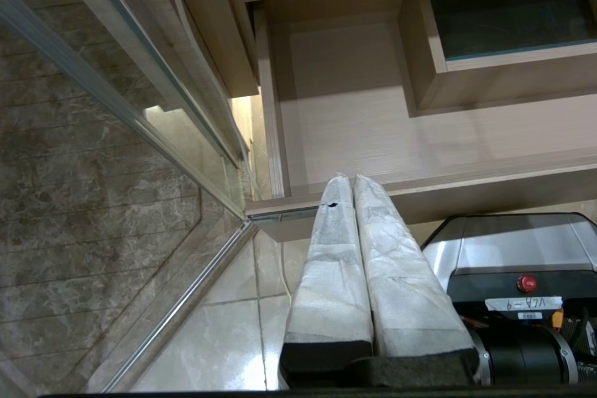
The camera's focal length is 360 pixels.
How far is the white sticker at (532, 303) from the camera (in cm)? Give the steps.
Actual size ≈ 12.1 cm
Opposite edges: (486, 305), (561, 302)
Size in the image = √((561 - 486)² + (305 - 302)²) = 75 px
Depth = focal length · actual size / size in the image = 360 · 12.1 / 75 = 58.1 cm
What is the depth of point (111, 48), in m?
0.317
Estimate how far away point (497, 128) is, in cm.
61.6
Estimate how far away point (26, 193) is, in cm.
83.7
